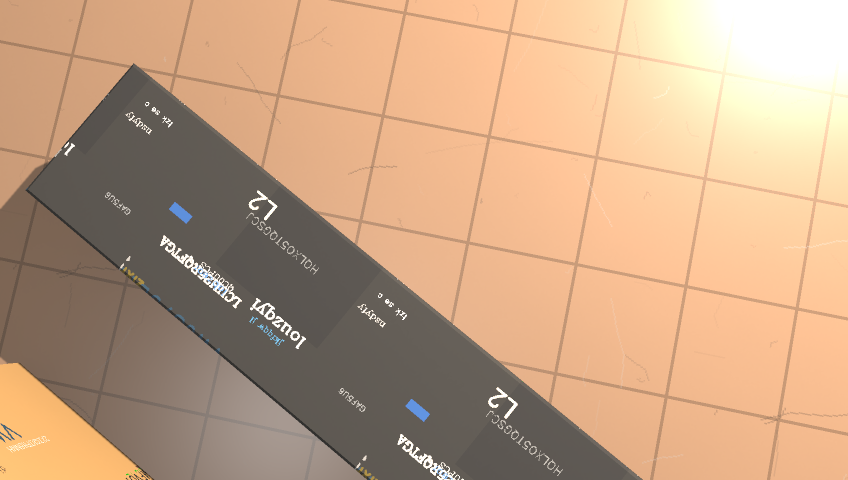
* **closer to camera (the spot at pixel (231,384) vs the spot at pixel (3,443)):** the spot at pixel (3,443)
* **estimated depth of the spot at pixel (819,362):** 0.251 meters
* **3D distance between the spot at pixel (819,362) and the spot at pixel (3,443):** 0.223 meters
* **the spot at pixel (765,274)/the spot at pixel (596,477) closer to camera:** the spot at pixel (596,477)
* **estimated depth of the spot at pixel (87,174):** 0.225 meters
* **the spot at pixel (169,204) distance from lens:** 0.224 meters
